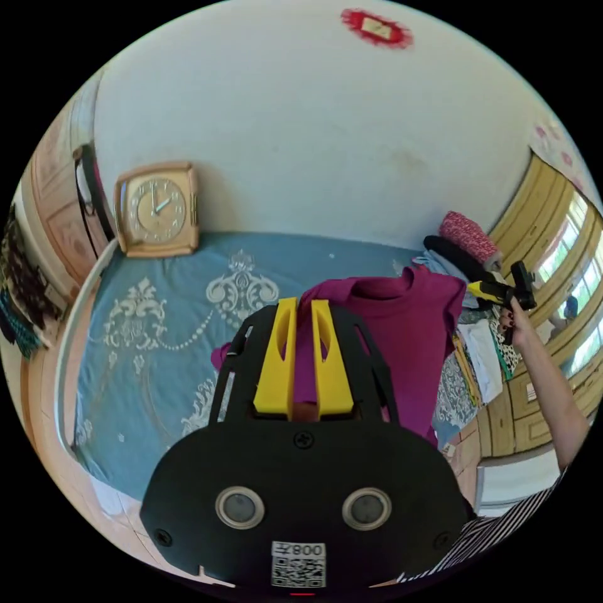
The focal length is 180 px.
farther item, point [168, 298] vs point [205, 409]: point [168, 298]
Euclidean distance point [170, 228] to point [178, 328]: 44.5 cm
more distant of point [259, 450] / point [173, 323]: point [173, 323]
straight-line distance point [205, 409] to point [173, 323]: 29.5 cm
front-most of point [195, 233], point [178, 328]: point [178, 328]
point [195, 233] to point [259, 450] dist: 80.8 cm
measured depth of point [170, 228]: 56.9 cm
